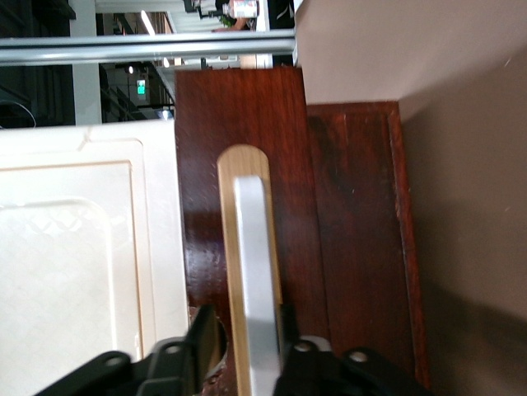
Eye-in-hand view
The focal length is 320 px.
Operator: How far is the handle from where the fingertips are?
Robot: approx. 0.036 metres
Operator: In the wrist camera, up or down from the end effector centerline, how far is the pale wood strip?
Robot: 0.030 metres up
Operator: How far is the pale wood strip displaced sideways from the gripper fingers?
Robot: 0.006 metres to the left
